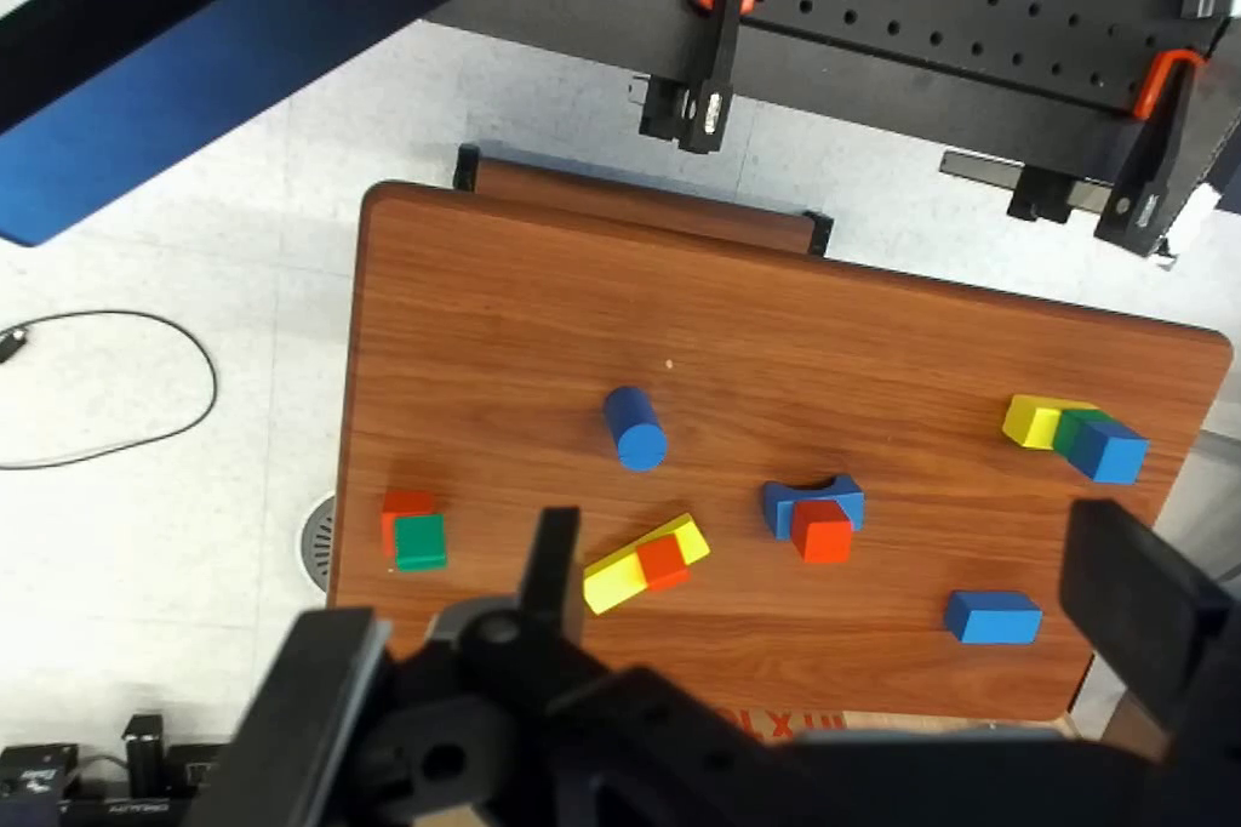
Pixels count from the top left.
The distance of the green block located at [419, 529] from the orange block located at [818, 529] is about 0.245 meters.
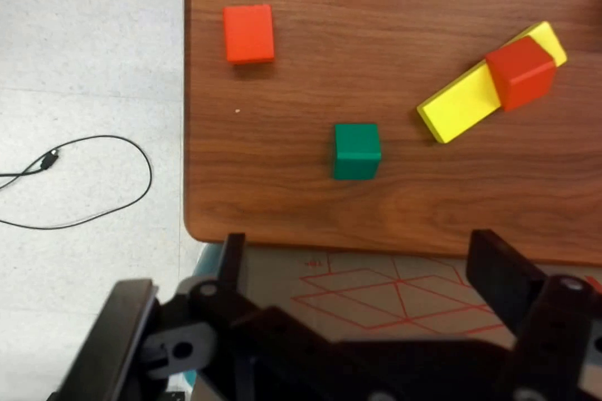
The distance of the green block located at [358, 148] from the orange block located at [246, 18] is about 0.104 meters.
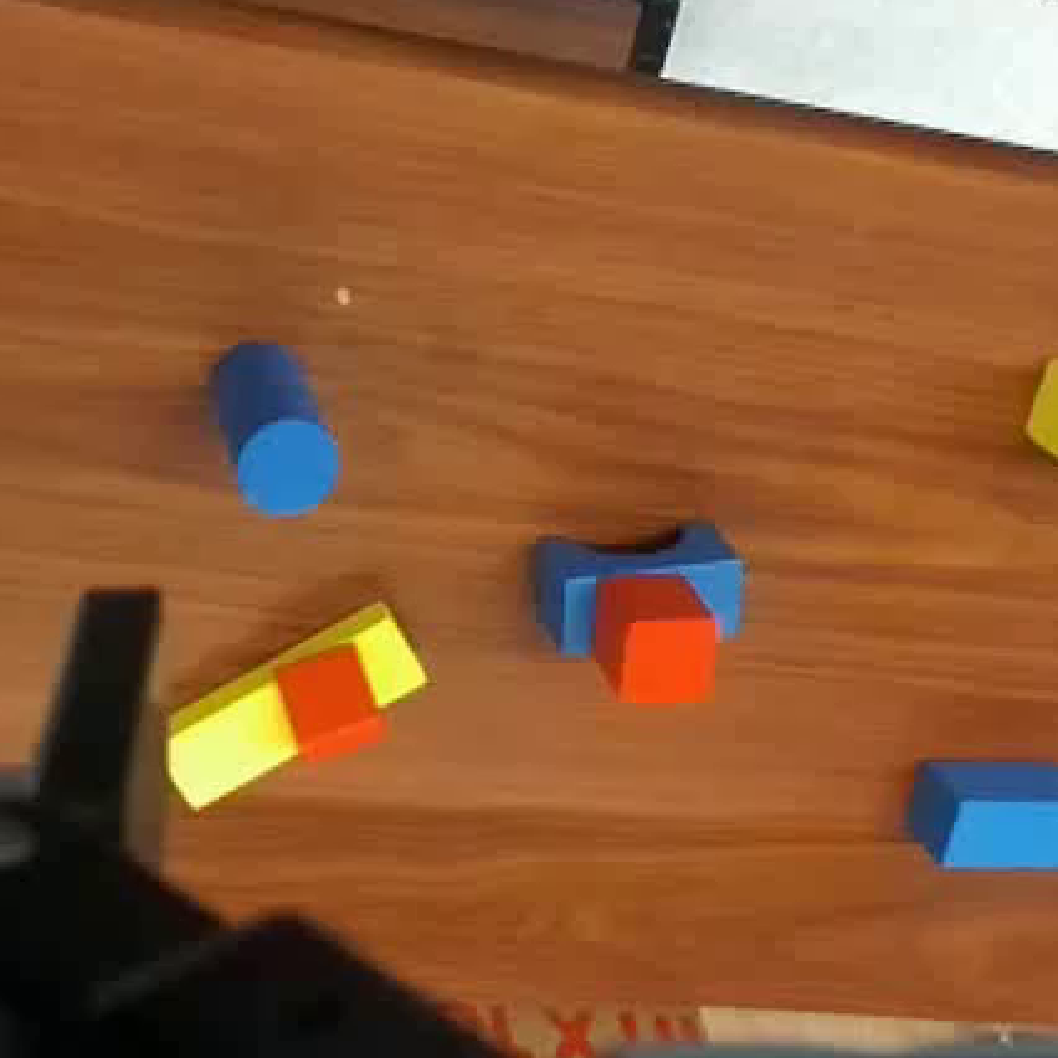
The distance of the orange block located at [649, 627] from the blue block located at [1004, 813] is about 0.188 meters.
